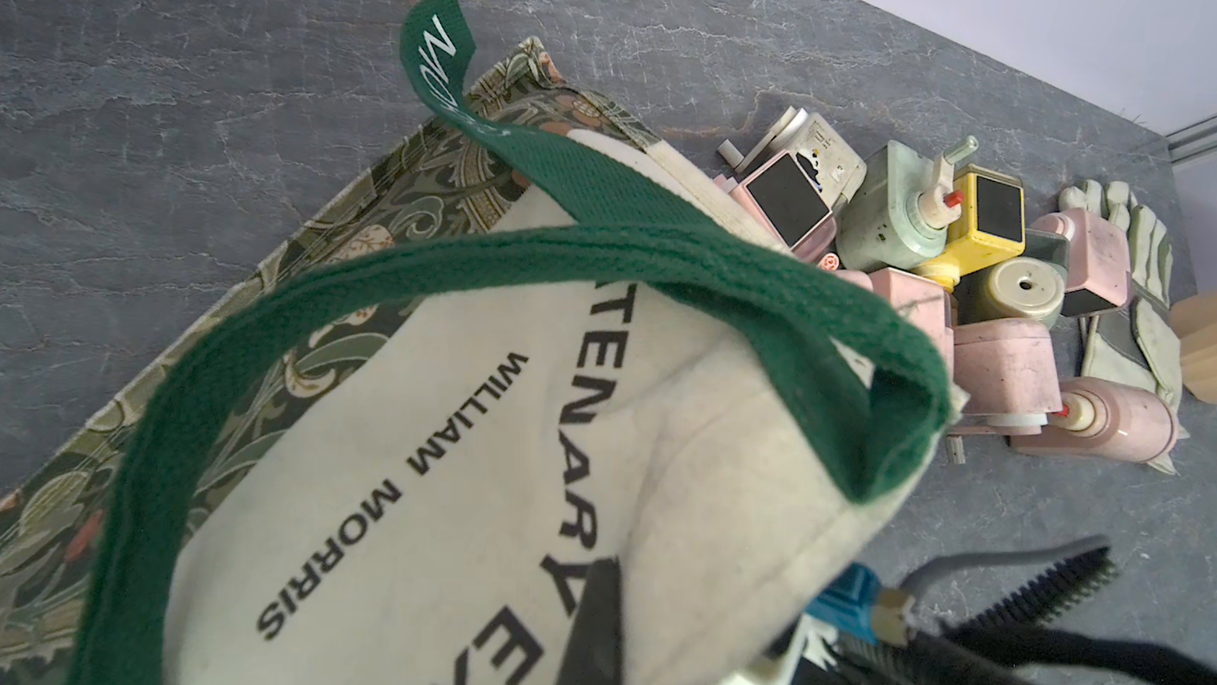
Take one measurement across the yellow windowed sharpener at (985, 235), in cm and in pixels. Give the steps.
Actual size ≈ 5.2 cm
Opposite edges: (955, 222), (1022, 251)
Size in the image = √((1022 − 955)² + (251 − 222)²) = 73 px
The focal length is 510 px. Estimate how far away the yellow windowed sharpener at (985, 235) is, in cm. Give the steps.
Distance = focal length × actual size / size in the image = 510 × 5.2 / 73 = 36.3 cm
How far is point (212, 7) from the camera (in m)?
0.30
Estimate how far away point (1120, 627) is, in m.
0.45
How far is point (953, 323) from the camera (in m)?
0.40
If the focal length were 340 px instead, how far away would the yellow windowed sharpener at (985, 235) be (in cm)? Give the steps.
Distance = focal length × actual size / size in the image = 340 × 5.2 / 73 = 24.2 cm
